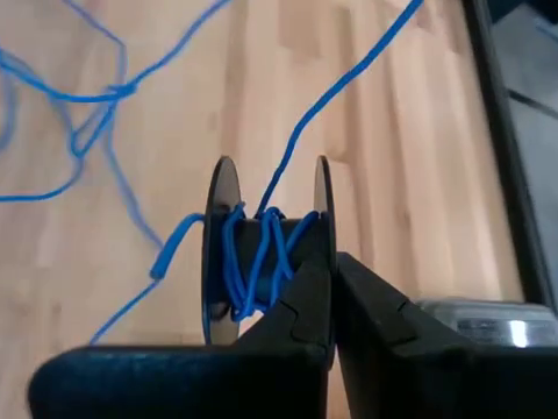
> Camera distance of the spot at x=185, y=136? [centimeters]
Around 26.1 cm.
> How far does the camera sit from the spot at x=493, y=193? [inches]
Roughly 15.6 in from the viewpoint.
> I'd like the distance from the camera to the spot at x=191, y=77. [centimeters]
Maybe 27.6 cm.
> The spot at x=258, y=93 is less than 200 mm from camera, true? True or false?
false
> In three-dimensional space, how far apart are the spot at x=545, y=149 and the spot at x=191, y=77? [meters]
roughly 2.334 m
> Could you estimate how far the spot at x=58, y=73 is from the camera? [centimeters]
23.7 cm, roughly.
